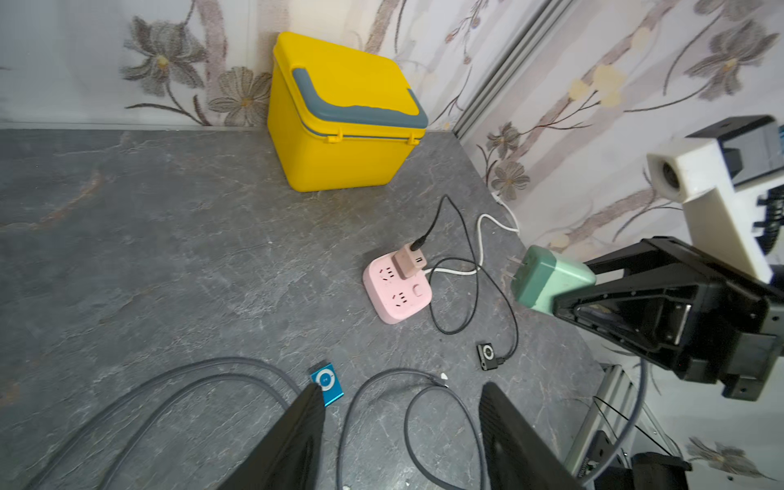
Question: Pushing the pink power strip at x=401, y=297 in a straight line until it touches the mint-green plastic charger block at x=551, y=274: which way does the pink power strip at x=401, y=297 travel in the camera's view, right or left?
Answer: right

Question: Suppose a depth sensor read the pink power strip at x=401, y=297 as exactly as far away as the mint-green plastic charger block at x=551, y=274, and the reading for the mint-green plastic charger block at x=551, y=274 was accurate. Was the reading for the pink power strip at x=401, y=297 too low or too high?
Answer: too low

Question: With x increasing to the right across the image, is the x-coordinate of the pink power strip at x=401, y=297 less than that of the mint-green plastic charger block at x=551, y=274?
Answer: yes

